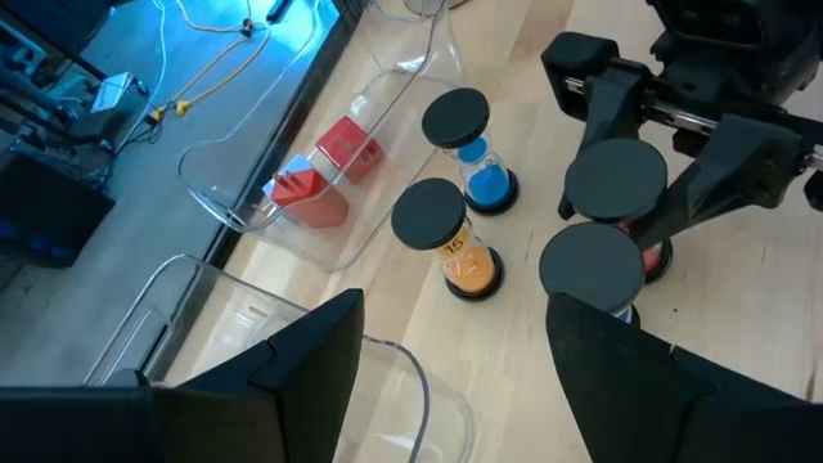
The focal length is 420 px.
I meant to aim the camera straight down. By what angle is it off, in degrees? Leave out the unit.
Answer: 38
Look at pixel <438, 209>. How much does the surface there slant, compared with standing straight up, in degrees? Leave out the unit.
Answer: 90
